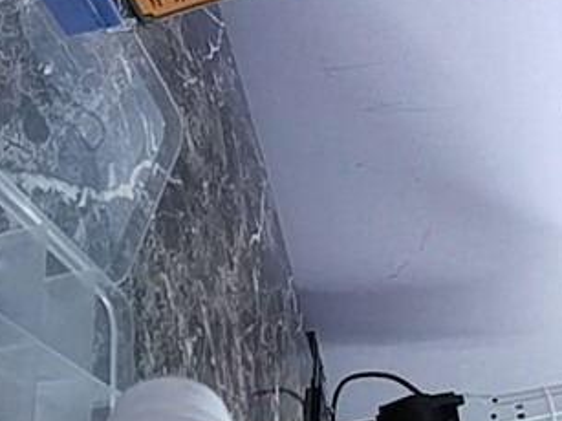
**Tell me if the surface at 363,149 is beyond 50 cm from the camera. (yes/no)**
yes

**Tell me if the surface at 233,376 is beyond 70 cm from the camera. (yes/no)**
no

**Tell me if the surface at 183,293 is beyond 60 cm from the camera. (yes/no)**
no

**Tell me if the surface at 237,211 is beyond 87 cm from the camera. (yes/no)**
no

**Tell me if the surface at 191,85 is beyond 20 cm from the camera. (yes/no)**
yes

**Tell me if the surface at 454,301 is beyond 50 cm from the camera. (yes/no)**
yes

